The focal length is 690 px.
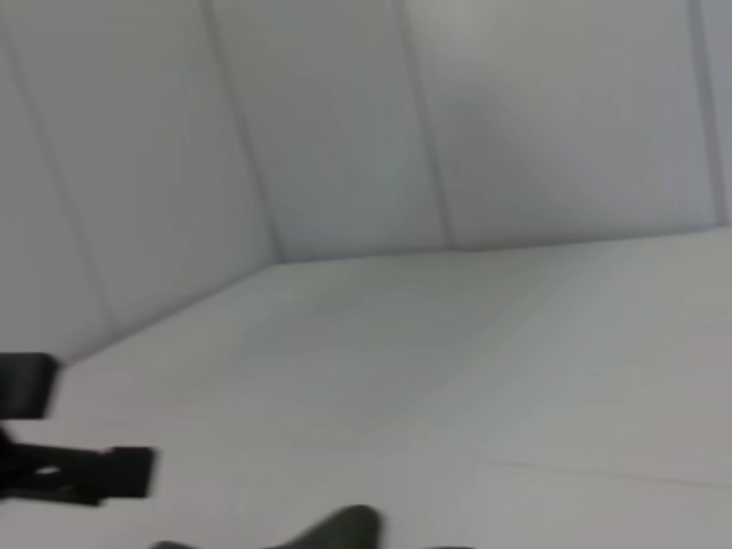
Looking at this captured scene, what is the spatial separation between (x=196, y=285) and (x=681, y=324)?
31.56 inches

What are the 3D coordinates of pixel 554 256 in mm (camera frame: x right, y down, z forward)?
(248, -29, 950)

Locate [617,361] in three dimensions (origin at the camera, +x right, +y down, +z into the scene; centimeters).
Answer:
(21.0, 7.2, 59.8)

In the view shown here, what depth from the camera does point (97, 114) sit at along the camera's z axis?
3.455 ft

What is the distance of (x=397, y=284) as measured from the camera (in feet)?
3.287

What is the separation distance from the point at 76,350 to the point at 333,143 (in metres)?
0.516

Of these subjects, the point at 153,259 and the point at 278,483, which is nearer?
the point at 278,483

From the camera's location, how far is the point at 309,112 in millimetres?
1174

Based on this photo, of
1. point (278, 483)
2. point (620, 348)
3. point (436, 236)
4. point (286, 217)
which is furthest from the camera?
point (286, 217)

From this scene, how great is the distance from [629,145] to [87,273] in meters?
0.782

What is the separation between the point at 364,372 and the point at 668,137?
1.641 ft

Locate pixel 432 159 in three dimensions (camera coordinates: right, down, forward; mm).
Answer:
(93, -183, 1073)

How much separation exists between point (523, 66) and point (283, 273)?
1.803 feet

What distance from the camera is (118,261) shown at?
1.072 metres

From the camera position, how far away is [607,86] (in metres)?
0.898

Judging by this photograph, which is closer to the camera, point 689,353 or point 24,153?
point 689,353

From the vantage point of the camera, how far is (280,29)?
1148mm

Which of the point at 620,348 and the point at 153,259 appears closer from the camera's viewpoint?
the point at 620,348

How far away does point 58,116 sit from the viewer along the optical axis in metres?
1.004

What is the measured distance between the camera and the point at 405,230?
1149mm

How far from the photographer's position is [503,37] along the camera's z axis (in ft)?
3.104

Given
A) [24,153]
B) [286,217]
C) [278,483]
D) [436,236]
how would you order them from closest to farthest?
[278,483] → [24,153] → [436,236] → [286,217]
